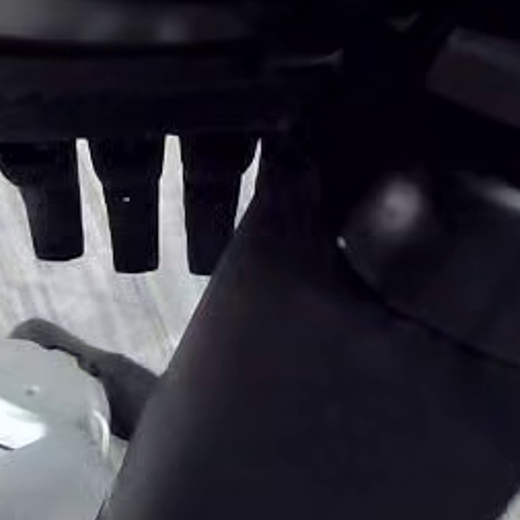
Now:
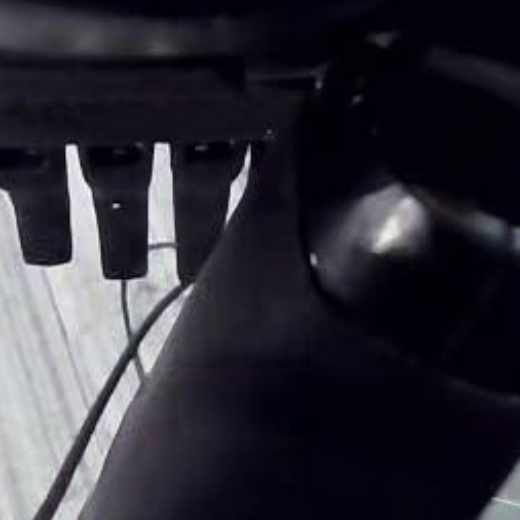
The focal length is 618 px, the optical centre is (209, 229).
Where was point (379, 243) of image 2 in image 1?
moved
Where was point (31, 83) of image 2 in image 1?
on the gripper
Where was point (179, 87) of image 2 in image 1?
on the gripper
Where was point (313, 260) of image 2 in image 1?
on the gripper
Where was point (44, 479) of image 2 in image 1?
out of view
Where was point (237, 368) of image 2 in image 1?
on the gripper
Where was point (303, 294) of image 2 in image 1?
on the gripper
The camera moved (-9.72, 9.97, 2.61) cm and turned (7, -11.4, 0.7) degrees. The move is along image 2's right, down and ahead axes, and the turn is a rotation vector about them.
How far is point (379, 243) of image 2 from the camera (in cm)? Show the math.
Same point in image 1: it moved, so can't triangulate
Depth by eye ≈ 5.6 cm
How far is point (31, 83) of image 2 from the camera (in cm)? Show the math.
Same point in image 1: it moves with the camera, so can't triangulate
Depth by eye ≈ 7.0 cm
